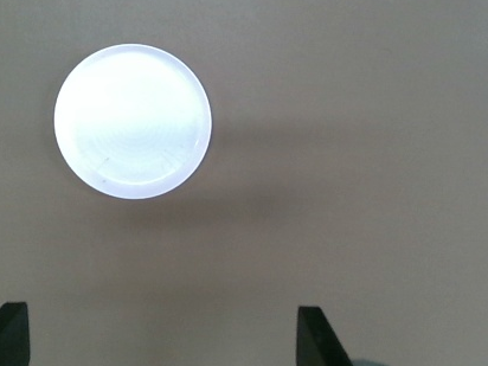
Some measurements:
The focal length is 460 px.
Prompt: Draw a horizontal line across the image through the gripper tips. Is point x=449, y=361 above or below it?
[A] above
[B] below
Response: B

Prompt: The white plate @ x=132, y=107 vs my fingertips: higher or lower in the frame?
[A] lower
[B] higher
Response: B

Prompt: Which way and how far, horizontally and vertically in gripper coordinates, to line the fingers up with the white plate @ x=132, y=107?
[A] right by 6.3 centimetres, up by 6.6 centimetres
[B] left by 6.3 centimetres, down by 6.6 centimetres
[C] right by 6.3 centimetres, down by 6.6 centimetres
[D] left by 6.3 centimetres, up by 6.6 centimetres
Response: D

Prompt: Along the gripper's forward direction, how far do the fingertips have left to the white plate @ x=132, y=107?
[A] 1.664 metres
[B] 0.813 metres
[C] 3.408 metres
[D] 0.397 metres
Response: D

